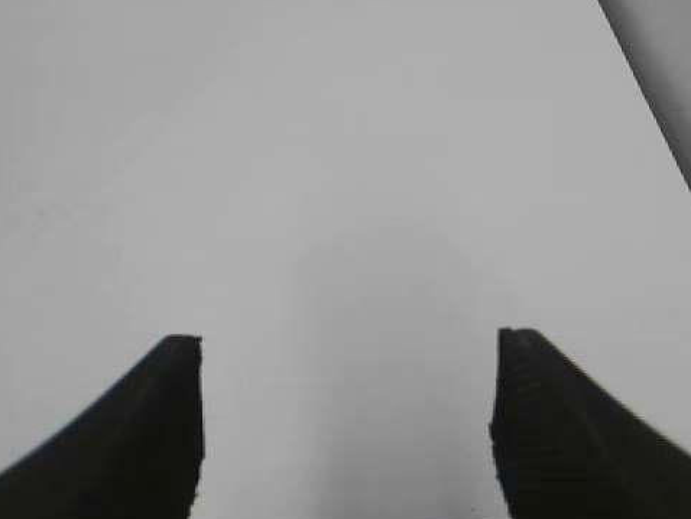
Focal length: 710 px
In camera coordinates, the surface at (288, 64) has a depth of 48.5 centimetres.
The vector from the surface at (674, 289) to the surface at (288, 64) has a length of 28.3 centimetres.
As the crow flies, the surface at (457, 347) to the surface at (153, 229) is 18.4 centimetres.
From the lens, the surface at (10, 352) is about 37.0 centimetres away.
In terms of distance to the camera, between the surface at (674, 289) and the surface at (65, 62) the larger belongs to the surface at (65, 62).
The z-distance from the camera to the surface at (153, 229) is 41.1 centimetres.
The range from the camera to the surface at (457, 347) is 37.1 centimetres.
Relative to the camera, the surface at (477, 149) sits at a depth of 44.4 centimetres.
